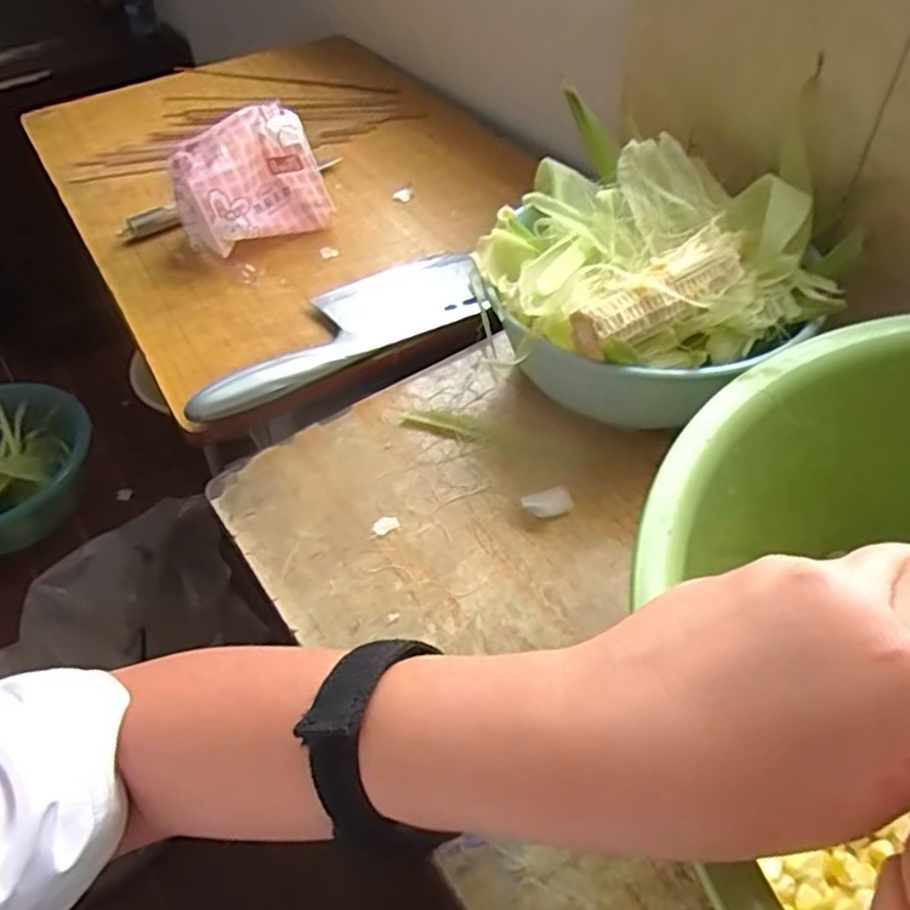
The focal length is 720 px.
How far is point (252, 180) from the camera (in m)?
0.486
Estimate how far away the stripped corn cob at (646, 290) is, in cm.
37.2
